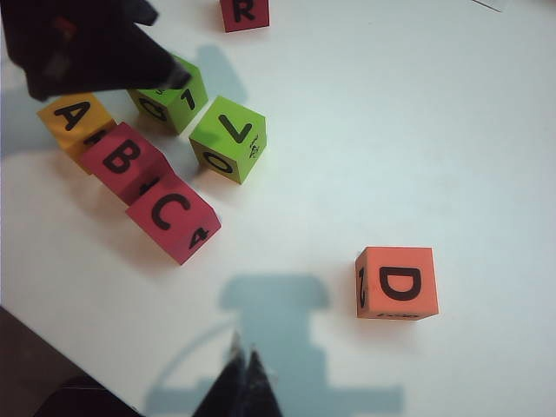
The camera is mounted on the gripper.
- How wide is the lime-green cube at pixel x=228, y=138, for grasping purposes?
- I'd estimate 6.6 centimeters.
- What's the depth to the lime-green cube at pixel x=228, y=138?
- 34.4 centimeters from the camera.
